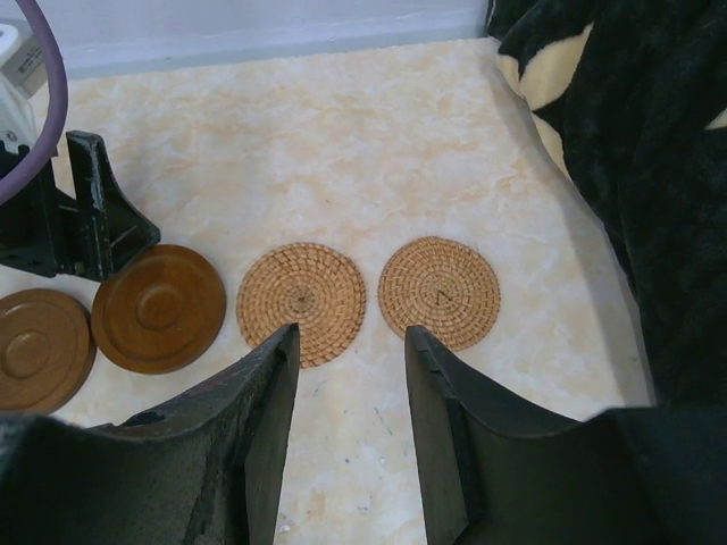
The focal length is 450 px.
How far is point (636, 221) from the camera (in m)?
0.311
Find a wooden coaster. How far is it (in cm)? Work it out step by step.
Location: (157, 315)
Opposite edges: (105, 353), (216, 272)
Apparent span = √((216 - 105)² + (353 - 272)²) = 137 px
Physical span ≈ 10.8 cm
Depth = focal length · physical span / apparent span = 450 · 10.8 / 137 = 35.5 cm
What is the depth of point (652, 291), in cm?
30.7
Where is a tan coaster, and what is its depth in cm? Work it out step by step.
Location: (307, 284)
Opposite edges: (244, 277), (360, 325)
Apparent span = √((360 - 244)² + (325 - 277)²) = 126 px
Physical span ≈ 10.7 cm
Depth = focal length · physical span / apparent span = 450 · 10.7 / 126 = 38.2 cm
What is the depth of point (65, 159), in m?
0.429
